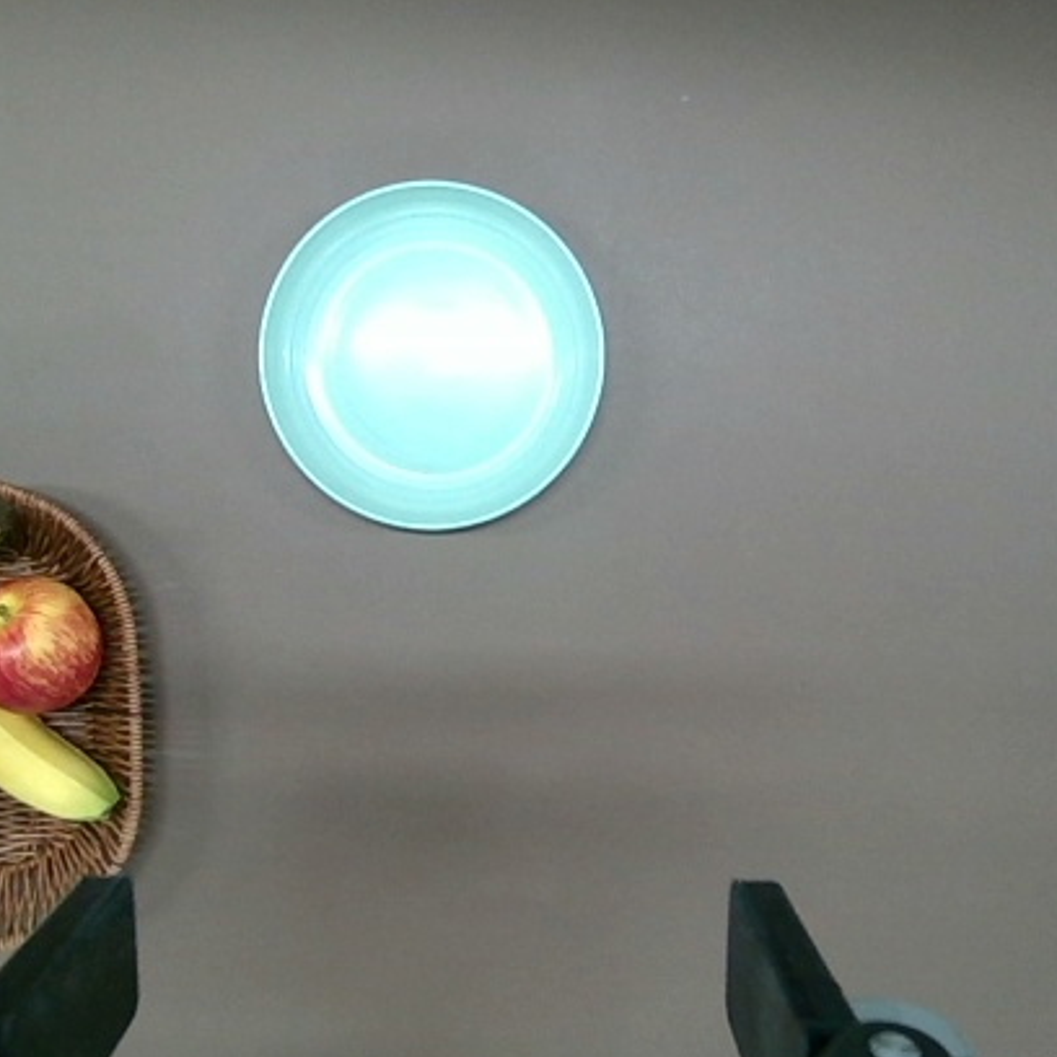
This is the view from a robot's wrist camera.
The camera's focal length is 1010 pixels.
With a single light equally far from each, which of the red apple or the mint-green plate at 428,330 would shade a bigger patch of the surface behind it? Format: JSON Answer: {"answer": "the mint-green plate"}
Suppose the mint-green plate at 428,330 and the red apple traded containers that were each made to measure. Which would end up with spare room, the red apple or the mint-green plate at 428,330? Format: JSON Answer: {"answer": "the red apple"}
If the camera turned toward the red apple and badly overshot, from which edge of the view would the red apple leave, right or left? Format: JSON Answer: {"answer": "right"}
